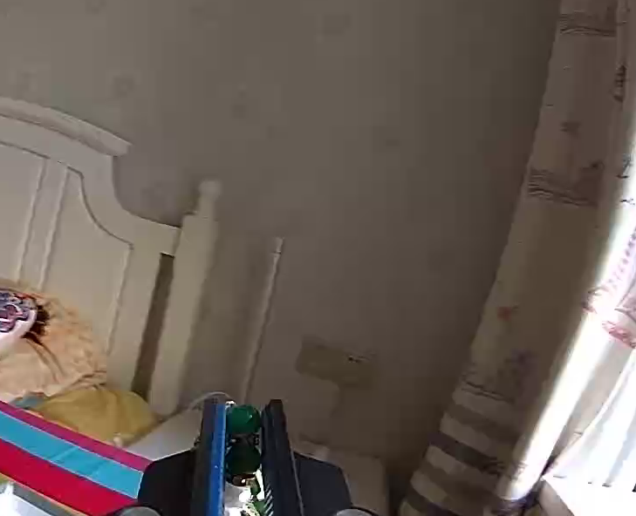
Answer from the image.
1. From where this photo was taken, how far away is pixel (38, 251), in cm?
128.9 cm
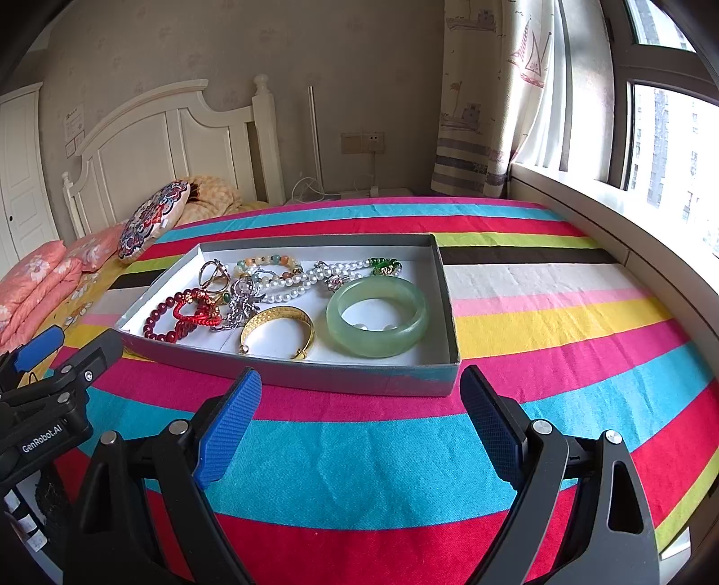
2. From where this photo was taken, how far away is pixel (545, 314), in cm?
21.1 cm
